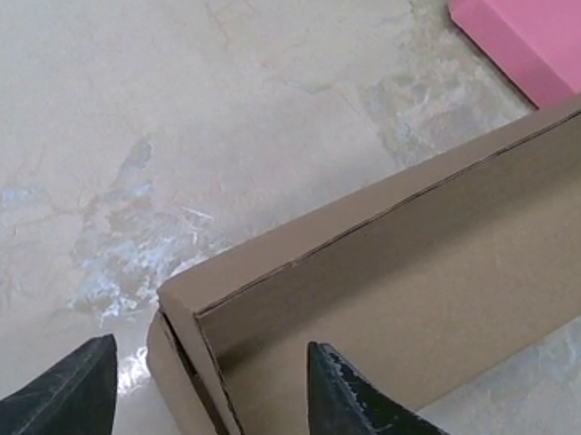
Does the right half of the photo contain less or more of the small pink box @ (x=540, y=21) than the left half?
more
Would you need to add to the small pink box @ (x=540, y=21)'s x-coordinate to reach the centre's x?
no
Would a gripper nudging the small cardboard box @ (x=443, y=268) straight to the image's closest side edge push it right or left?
right
